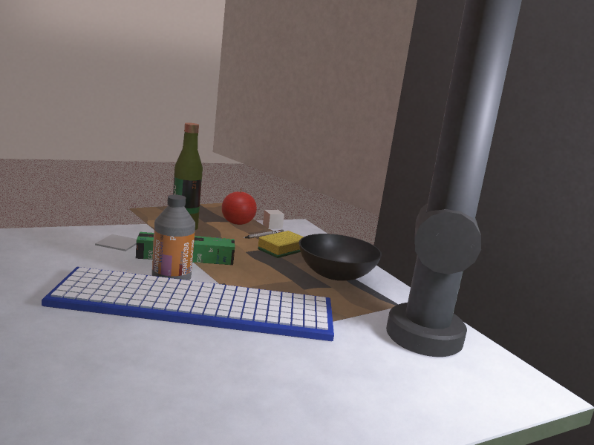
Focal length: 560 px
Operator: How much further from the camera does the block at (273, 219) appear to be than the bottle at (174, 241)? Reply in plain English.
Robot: The camera's distance to the block at (273, 219) is greater than its distance to the bottle at (174, 241) by 14.9 inches.
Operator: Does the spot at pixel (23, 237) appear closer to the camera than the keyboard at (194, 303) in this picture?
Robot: no
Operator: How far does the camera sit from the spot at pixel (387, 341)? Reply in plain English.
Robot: The spot at pixel (387, 341) has a depth from the camera of 33.9 inches.
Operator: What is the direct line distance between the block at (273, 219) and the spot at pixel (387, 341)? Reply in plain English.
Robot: The straight-line distance between the block at (273, 219) and the spot at pixel (387, 341) is 20.8 inches.
